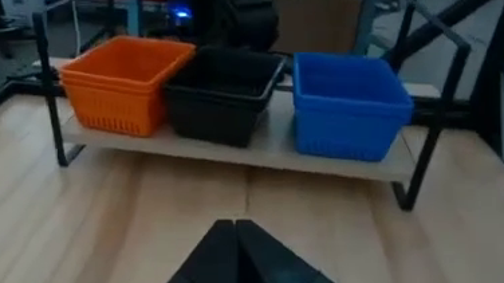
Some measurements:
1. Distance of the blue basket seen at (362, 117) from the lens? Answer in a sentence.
From the viewpoint of this photo, the blue basket seen at (362, 117) is 43 cm away.
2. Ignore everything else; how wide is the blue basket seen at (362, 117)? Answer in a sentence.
A gripper closing on the blue basket seen at (362, 117) needs an opening of about 11 cm.
